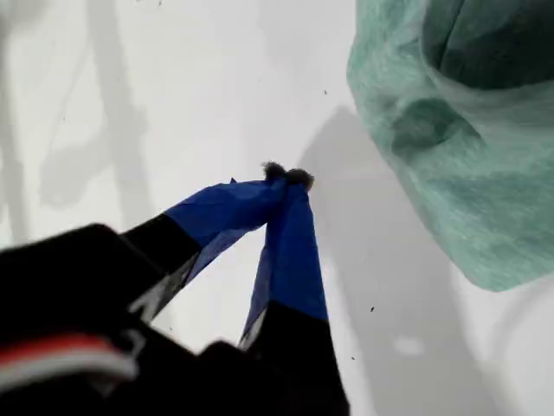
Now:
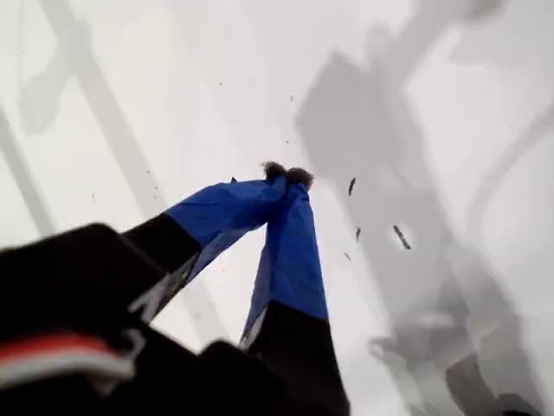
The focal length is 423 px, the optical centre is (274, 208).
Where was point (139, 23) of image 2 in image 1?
[193, 169]
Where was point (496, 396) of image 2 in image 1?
out of view
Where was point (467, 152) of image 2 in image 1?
out of view
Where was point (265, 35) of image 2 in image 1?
[332, 244]
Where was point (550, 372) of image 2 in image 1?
out of view
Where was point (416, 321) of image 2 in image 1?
out of view
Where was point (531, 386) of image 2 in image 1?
out of view
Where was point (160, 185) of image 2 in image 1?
[170, 329]
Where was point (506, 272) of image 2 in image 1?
out of view
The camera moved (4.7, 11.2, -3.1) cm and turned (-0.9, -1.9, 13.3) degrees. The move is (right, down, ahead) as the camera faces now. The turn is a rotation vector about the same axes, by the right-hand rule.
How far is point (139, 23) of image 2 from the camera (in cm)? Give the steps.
Match in image 1: (193, 169)
Lens distortion: small
Corrected for the turn = (193, 169) rotated by (0.9, 1.9, -13.3) degrees = (200, 181)
Parallax in y = 181 − 23 = 158 px
Pixels from centre = 181 − 208 = -27 px
Depth = (focal length × move down − pixels from centre × move ahead) / parallax = (423 × 11.2 − (-27) × (-3.1)) / 158 = (4737.6 − 83.7) / 158 = 4653.9 / 158 = 29.5 cm
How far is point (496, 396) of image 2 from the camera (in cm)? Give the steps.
Match in image 1: out of view, so can't triangulate
Estimated depth ≈ 24.2 cm
